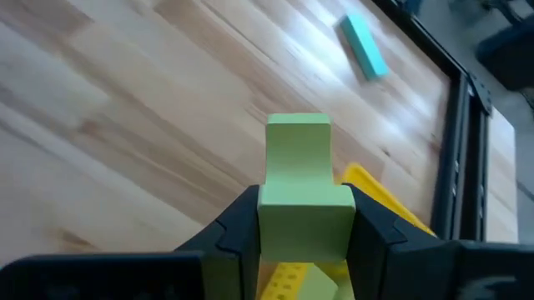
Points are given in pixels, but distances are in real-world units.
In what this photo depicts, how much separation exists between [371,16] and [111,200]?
41.3cm

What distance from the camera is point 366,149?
0.315 metres

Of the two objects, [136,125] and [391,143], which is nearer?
[136,125]

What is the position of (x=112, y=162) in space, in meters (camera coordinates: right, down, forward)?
(-0.113, 0.009, 0.190)

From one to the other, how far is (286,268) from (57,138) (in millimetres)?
183

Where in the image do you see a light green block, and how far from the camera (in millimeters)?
[298,167], 112 millimeters

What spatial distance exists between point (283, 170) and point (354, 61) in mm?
290

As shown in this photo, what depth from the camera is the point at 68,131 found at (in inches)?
7.20

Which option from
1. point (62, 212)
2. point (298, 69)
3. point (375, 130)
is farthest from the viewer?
point (375, 130)

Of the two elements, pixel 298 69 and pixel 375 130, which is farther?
pixel 375 130

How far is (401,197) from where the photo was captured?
319mm

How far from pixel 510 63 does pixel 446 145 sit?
138.34 inches

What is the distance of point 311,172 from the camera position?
11.1 cm

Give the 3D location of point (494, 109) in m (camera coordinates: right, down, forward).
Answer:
(0.414, -0.076, 0.502)

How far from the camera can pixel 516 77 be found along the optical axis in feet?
9.661

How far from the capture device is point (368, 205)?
0.085m

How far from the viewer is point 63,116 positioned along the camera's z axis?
7.25 inches

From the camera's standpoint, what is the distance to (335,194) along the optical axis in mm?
94
